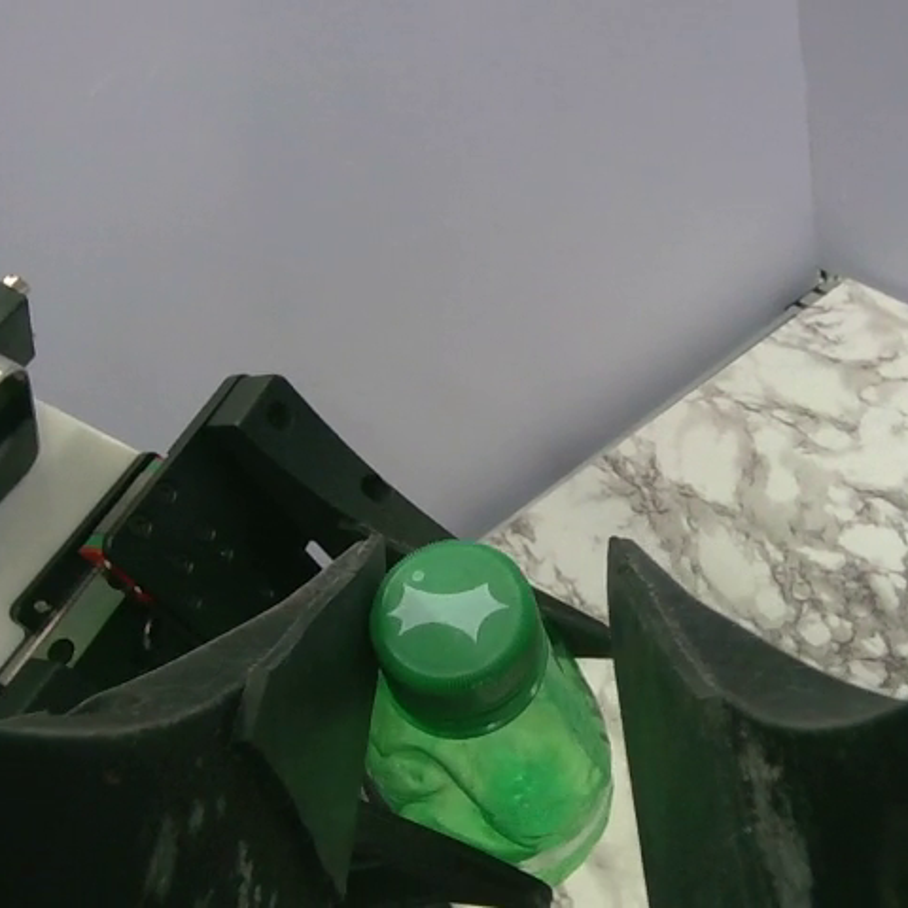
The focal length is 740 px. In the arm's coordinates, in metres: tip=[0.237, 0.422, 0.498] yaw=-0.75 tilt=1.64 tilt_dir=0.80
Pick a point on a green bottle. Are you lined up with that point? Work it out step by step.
Green bottle: pixel (468, 717)
Going straight down, the gripper lands at: (559, 660)
Offset right in the image ≈ -0.005 m
Offset up in the image ≈ -0.033 m
Image right, in the arm's axes = (cos(yaw), sin(yaw)) = (cos(-0.75), sin(-0.75)) = (0.732, -0.682)
Image up, in the arm's axes = (-sin(yaw), cos(yaw)) = (0.682, 0.732)
Move = offset right × image right + offset up × image up = -0.005 × (0.732, -0.682) + (-0.033) × (0.682, 0.732) = (-0.026, -0.021) m
Goal = tip + move = (0.237, 0.422) + (-0.026, -0.021) = (0.211, 0.401) m
Distance to move = √((-0.026)² + (-0.021)²) = 0.033 m
Lined up (within 0.02 m)? 0.033 ≥ 0.02, so no
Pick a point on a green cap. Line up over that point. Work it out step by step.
Green cap: pixel (454, 625)
Going straight down, the gripper lands at: (559, 660)
Offset right in the image ≈ -0.002 m
Offset up in the image ≈ -0.024 m (measured parallel to the ground, though from here the point appears above the landing spot)
Image right, in the arm's axes = (cos(yaw), sin(yaw)) = (cos(-0.75), sin(-0.75)) = (0.732, -0.682)
Image up, in the arm's axes = (-sin(yaw), cos(yaw)) = (0.682, 0.732)
Move = offset right × image right + offset up × image up = -0.002 × (0.732, -0.682) + (-0.024) × (0.682, 0.732) = (-0.018, -0.016) m
Goal = tip + move = (0.237, 0.422) + (-0.018, -0.016) = (0.219, 0.406) m
Distance to move = √((-0.018)² + (-0.016)²) = 0.024 m
Lined up to begin with (within 0.02 m)? 0.024 ≥ 0.02, so no
